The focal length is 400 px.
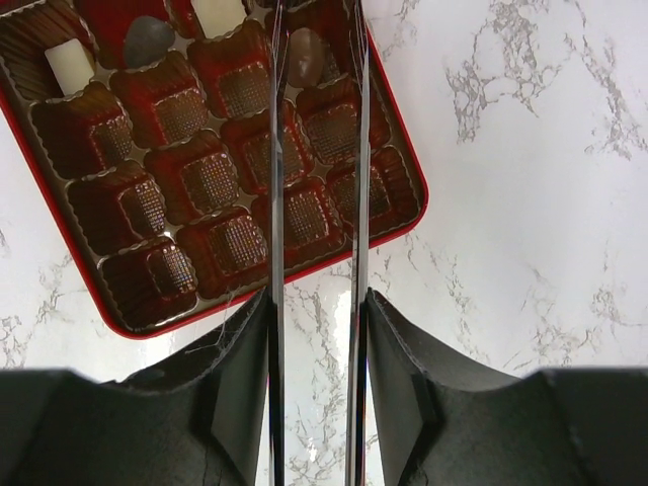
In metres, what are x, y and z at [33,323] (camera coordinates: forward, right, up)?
(0.259, -0.191, -0.053)

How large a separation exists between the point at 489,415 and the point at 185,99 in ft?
0.819

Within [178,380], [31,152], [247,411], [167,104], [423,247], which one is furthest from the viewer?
[423,247]

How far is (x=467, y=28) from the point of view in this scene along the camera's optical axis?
0.842 ft

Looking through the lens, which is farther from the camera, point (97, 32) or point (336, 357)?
point (336, 357)

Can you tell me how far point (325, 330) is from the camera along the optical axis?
10.61 inches

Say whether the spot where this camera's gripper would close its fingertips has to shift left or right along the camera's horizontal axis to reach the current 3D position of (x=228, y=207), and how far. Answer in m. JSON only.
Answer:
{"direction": "left", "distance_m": 0.048}

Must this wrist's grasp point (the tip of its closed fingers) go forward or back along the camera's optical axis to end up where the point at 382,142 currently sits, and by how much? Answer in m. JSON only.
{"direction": "forward", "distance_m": 0.066}

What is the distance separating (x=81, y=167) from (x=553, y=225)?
30.2 cm

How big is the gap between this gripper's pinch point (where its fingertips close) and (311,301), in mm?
120

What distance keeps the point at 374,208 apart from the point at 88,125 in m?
0.184

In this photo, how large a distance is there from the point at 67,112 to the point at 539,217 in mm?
300

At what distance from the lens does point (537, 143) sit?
0.872ft

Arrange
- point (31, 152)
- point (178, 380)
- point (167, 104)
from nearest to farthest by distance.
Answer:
point (178, 380) < point (31, 152) < point (167, 104)

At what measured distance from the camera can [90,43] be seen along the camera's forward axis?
22.6 centimetres

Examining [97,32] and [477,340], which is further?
[477,340]

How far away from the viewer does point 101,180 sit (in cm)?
21.9

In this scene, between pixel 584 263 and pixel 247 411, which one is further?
pixel 584 263

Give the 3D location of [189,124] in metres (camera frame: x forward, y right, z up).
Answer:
(0.246, -0.083, 0.075)

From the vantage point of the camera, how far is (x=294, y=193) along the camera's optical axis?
0.254m

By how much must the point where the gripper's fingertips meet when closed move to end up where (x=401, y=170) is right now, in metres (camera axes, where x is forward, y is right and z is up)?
(0.068, 0.045, 0.061)

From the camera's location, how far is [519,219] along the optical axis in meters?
0.270

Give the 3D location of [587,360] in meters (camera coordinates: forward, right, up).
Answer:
(0.282, 0.191, -0.084)

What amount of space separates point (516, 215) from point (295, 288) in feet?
0.522

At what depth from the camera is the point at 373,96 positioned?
213 millimetres

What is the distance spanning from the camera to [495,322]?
0.903 ft

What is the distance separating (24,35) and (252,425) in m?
0.234
